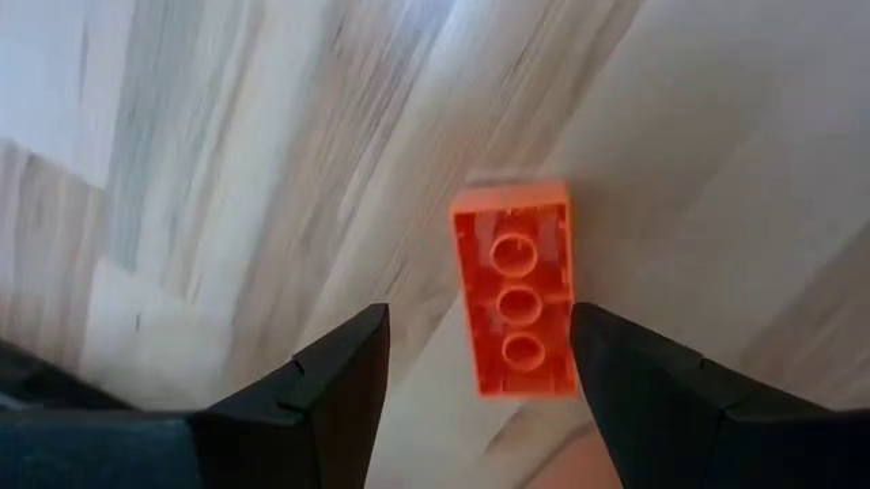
Operator: Any idea how wide the orange studded block is? Give it in inches. Leave out the unit.
Robot: 1.2
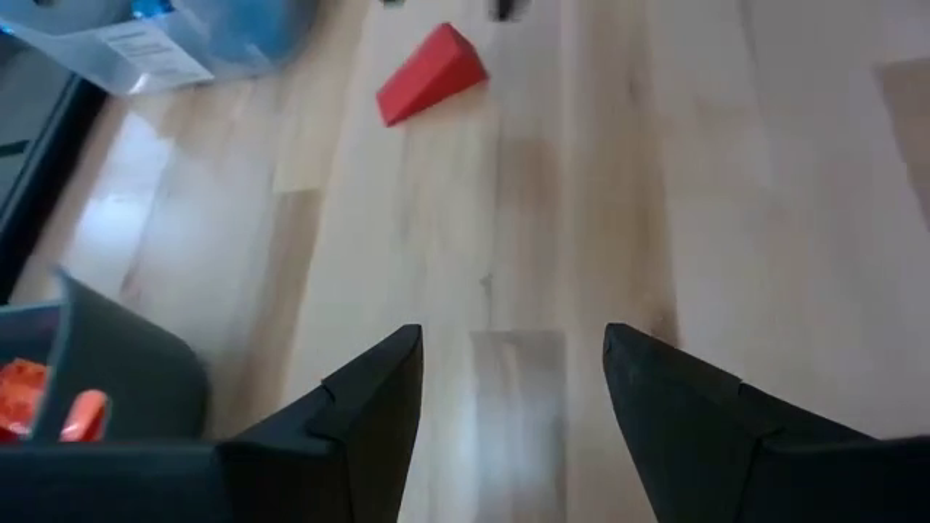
Operator: Any idea how wide the red block is? Give it in inches. Leave out the unit.
Robot: 1.2
